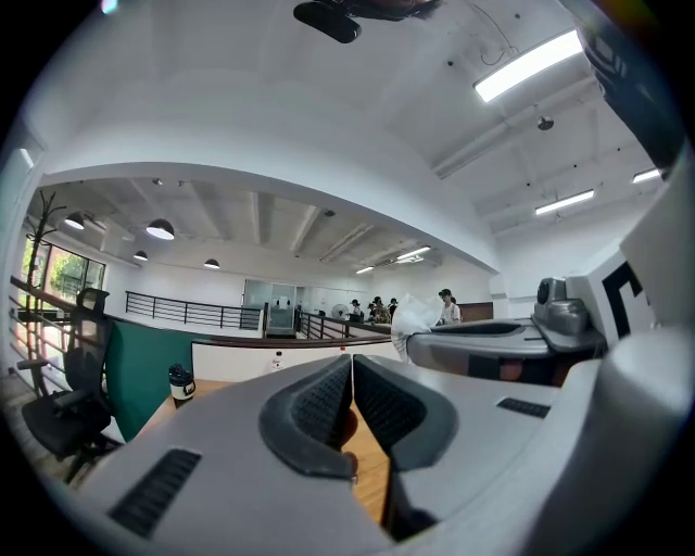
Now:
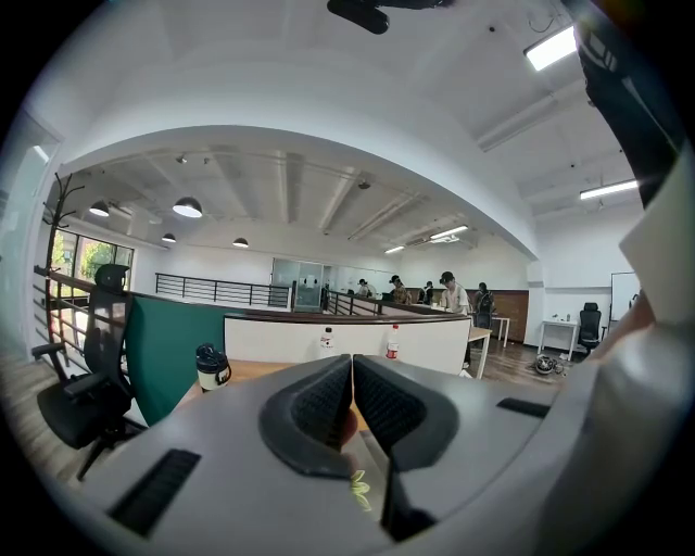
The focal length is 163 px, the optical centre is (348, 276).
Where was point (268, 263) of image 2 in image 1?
[240, 284]
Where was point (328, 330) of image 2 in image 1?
[279, 355]
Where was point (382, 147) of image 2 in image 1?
[336, 184]
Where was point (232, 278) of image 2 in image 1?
[203, 299]
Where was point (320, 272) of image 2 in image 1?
[293, 293]
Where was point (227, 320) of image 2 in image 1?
[195, 345]
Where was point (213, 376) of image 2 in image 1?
[181, 388]
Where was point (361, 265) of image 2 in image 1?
[333, 285]
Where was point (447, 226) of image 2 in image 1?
[412, 247]
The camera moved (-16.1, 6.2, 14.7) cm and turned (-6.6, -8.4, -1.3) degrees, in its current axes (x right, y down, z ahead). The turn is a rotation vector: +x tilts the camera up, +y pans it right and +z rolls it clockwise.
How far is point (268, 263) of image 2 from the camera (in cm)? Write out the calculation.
In image 1: (240, 284)
Lens distortion: too large to triangulate
Depth: about 549.0 cm
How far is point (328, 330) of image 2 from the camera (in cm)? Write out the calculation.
In image 1: (279, 355)
Lens distortion: too large to triangulate
Depth: about 71.5 cm
